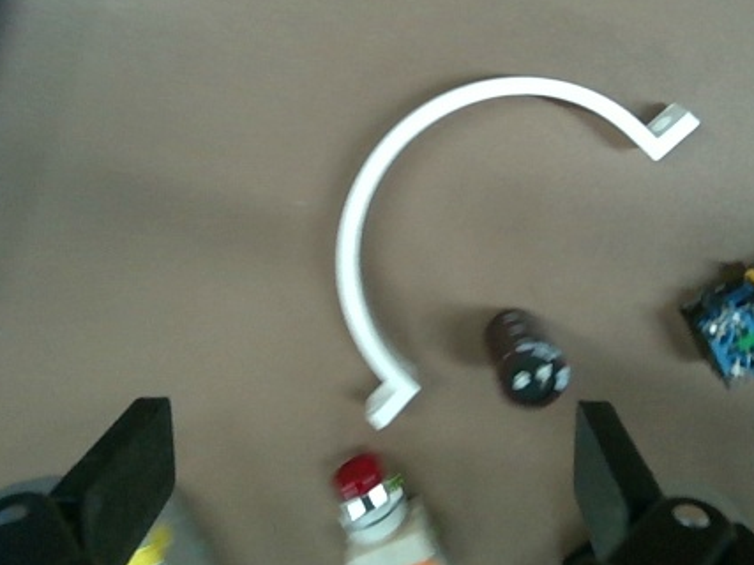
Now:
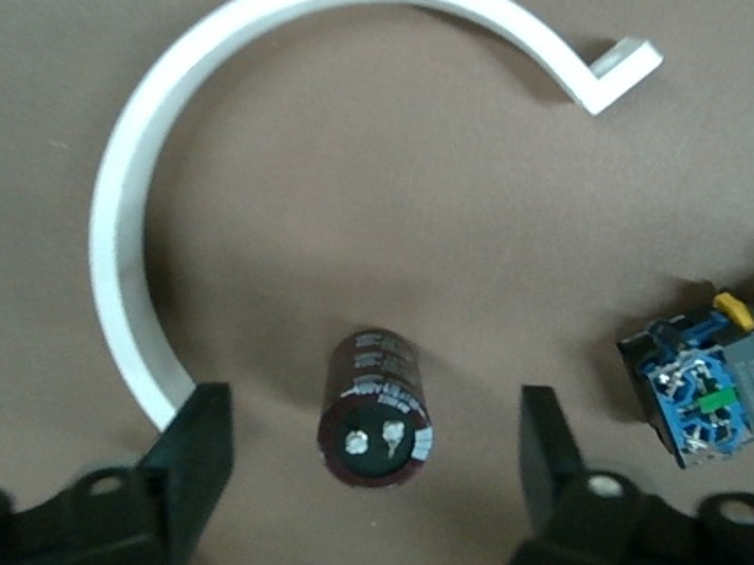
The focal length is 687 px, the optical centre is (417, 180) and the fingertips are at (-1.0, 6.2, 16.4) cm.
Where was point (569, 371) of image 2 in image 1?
[646, 328]
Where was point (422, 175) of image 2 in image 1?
[539, 204]
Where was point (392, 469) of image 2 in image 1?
[543, 396]
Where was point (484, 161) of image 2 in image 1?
[581, 192]
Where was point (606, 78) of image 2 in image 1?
[663, 136]
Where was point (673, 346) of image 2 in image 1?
[718, 307]
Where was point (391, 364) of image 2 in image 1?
[534, 331]
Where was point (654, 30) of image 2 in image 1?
[692, 95]
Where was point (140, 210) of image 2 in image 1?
[361, 245]
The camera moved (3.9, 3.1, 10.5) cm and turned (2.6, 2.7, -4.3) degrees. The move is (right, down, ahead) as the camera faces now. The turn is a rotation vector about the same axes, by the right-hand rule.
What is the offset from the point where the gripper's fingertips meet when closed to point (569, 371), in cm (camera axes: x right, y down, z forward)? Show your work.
Same point in image 1: (646, 328)
Lens distortion: small, but the parallax is too slight for a reliable depth
Depth by eye ≈ 22.5 cm
Right of the camera = (x - centre x) * depth / focal length = (569 - 417) * 22.5 / 687 = 5.0 cm
Down from the camera = (y - centre y) * depth / focal length = (371 - 180) * 22.5 / 687 = 6.3 cm
Offset = (right, down, depth) - fingertips = (5.0, 6.3, 22.5) - (-1.0, 6.2, 16.4) = (6.0, 0.1, 6.1) cm
Between the fingers? no
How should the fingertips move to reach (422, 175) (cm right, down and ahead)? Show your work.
Same point in image 1: (539, 204)
Lens distortion: small
With the camera's turn undone = (539, 204) rotated by (-2.6, -2.7, 4.3) degrees = (503, 243)
Disparity in x = 503 - 422 = 81 px
Pixels from centre = 503 - 417 = 86 px
Depth = (focal length * move right - pixels from centre * move ahead) / disparity = (687 * 3.9 - 86 * 10.5) / 81 = (2679.3 - 903) / 81 = 1776.3 / 81 = 21.9 cm
Right of the camera = (x - centre x) * depth / focal length = (422 - 417) * 21.9 / 687 = 0.2 cm
Down from the camera = (y - centre y) * depth / focal length = (175 - 180) * 21.9 / 687 = -0.2 cm
Offset = (right, down, depth) - fingertips = (0.2, -0.2, 21.9) - (-1.0, 6.2, 16.4) = (1.2, -6.4, 5.5) cm
Between the fingers? no
